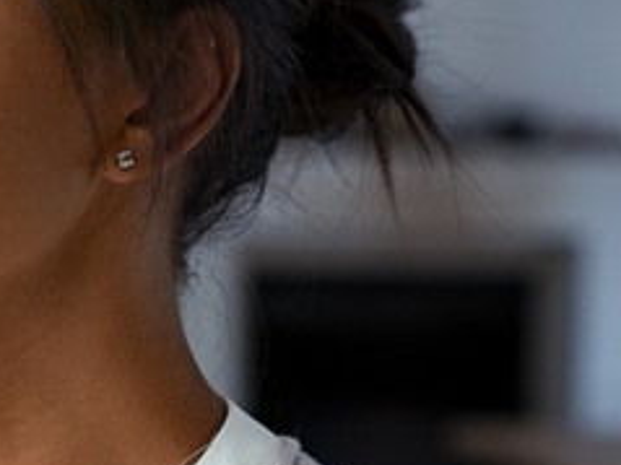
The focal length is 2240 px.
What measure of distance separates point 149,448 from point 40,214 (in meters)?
0.16

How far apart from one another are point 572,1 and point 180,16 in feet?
19.9

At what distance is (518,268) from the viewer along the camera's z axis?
707 cm

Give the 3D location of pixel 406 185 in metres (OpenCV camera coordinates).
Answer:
(0.29, -0.14, 6.84)

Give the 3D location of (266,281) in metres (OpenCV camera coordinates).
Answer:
(-0.13, 0.15, 6.71)

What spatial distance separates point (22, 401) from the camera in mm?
1168

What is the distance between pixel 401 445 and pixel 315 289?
1.94 ft

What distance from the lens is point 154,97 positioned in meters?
1.14

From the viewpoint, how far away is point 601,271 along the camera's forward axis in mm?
7016

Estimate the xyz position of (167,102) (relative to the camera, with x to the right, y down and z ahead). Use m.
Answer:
(-0.07, -0.07, 1.16)

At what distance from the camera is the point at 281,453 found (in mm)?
1196

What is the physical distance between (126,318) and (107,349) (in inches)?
0.8

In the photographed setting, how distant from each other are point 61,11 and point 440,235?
5.93m

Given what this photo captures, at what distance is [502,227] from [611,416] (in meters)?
0.69

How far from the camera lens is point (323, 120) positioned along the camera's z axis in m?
1.30

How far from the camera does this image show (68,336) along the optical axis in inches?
46.0

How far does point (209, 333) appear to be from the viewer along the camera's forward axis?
94.1 inches

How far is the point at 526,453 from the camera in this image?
468cm
